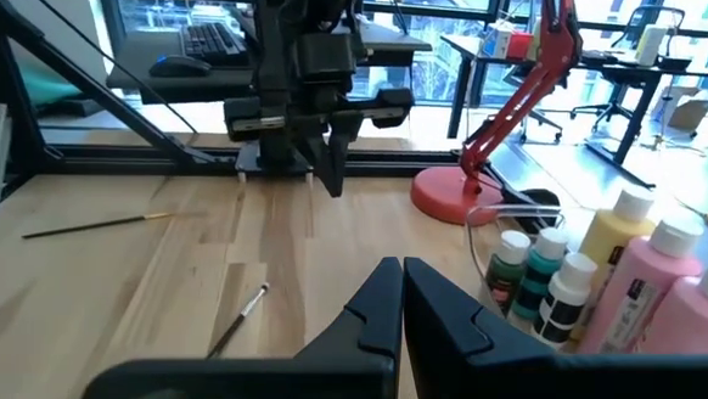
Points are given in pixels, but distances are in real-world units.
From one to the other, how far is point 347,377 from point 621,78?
10.486 ft

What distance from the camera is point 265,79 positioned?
1.786 ft

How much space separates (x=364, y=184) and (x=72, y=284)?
1.347 ft

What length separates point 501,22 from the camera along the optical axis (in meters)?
2.21

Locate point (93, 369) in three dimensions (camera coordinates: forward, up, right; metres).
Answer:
(0.339, -0.144, -0.221)

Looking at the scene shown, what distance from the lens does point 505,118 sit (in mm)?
492

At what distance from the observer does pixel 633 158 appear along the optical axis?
301.6cm

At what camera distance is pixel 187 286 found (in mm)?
430

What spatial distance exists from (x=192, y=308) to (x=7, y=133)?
408 millimetres

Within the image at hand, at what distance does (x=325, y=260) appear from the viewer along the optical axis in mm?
483

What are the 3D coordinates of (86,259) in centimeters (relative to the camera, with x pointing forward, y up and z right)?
(45.7, -6.9, -30.4)

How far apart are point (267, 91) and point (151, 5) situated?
10.735ft

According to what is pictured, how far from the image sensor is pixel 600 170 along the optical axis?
9.201 feet

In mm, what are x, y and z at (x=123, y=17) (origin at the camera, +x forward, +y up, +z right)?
(3155, 1428, -1809)

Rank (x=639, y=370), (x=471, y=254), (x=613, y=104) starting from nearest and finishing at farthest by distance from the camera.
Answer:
(x=639, y=370)
(x=471, y=254)
(x=613, y=104)

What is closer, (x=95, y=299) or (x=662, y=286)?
(x=662, y=286)

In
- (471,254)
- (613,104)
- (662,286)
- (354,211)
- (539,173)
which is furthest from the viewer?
(613,104)

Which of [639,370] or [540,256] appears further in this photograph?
[540,256]

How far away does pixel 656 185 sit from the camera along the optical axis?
8.559ft

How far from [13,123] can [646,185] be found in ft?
10.55

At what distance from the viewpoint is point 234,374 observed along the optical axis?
0.03m

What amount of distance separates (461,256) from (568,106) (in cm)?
352.3

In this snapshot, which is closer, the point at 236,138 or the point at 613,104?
the point at 236,138
